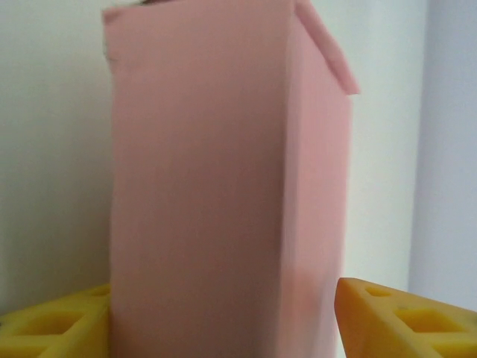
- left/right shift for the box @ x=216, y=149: 0.006 metres left
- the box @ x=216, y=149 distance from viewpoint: 0.059 metres
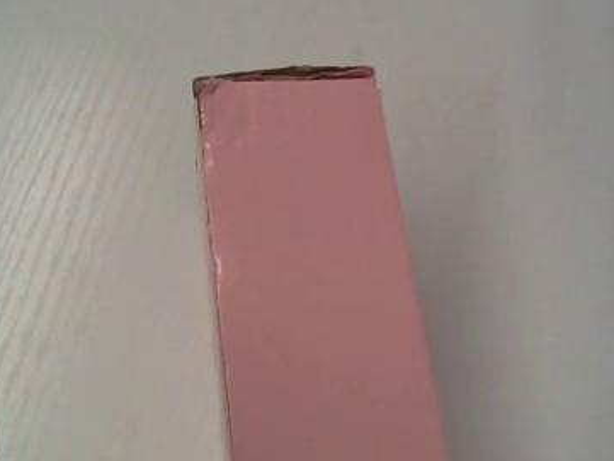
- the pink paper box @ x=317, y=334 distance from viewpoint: 0.128 metres
